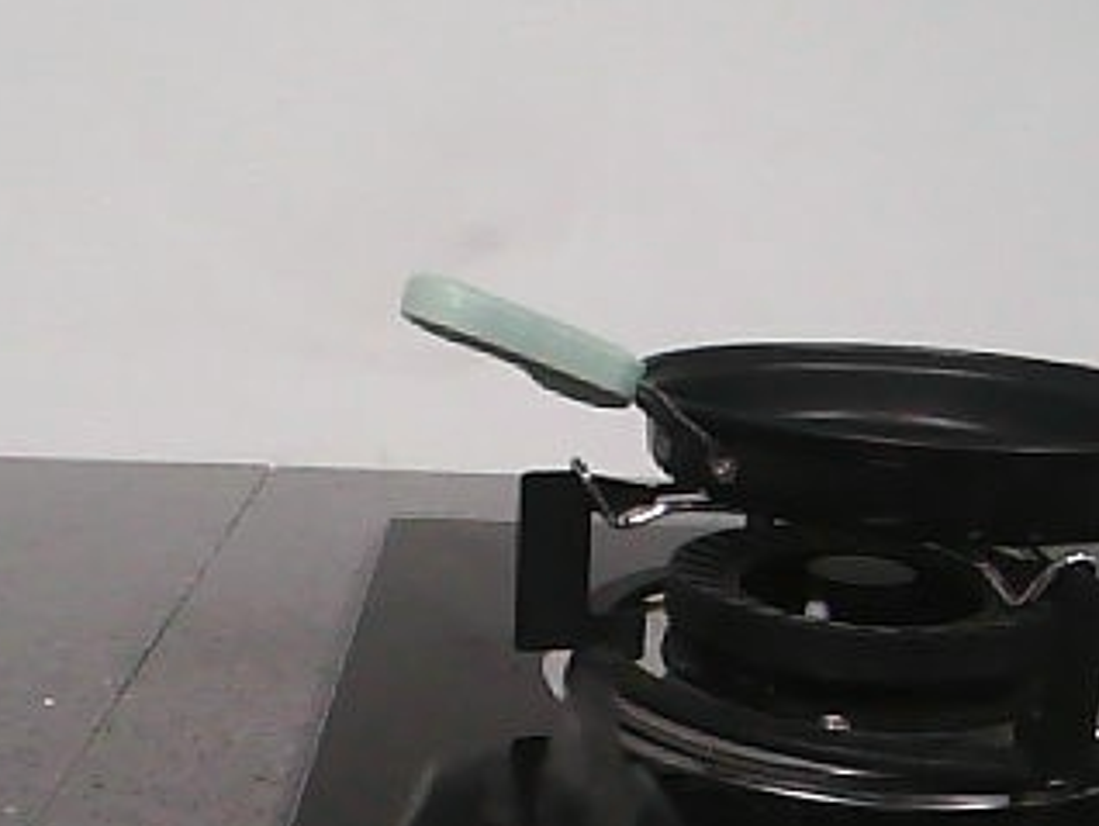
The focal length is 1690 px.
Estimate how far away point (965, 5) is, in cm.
69.7
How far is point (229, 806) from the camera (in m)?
0.406
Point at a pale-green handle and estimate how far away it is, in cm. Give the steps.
Pixel: (516, 336)
Edge pixels: (402, 291), (638, 390)
Apparent size = sqrt((638 - 402)**2 + (390 - 291)**2) = 256 px
True size ~ 6.5 cm
Distance from the camera = focal length * true size / apparent size = 1690 * 6.5 / 256 = 42.9 cm
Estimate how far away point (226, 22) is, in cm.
69.3
